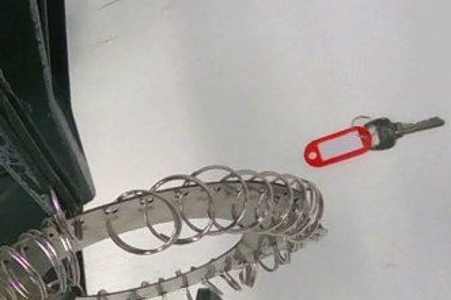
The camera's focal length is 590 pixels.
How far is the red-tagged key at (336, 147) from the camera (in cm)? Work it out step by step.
Real size ≈ 4.9 cm
Opposite edges: (305, 158), (371, 135)
Size in pixels = √((371 − 305)² + (158 − 135)²) = 70 px
Depth = focal length × real size / size in pixels = 590 × 4.9 / 70 = 41.3 cm
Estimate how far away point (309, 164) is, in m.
0.43
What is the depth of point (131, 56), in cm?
53.0
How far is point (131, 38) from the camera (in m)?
0.54
